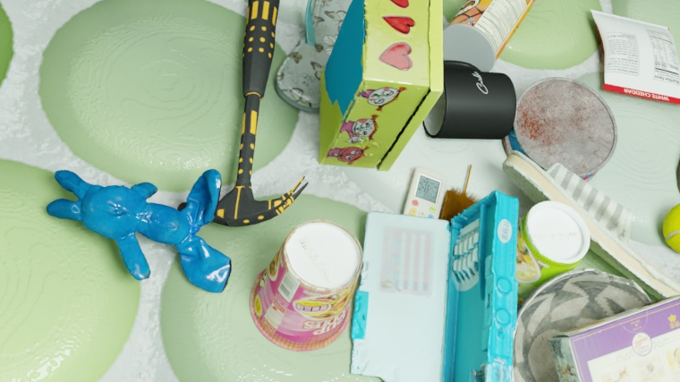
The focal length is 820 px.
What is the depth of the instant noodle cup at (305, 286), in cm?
74.9
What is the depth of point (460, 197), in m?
0.895
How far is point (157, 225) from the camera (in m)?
0.706
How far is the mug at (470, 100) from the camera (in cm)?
95.8
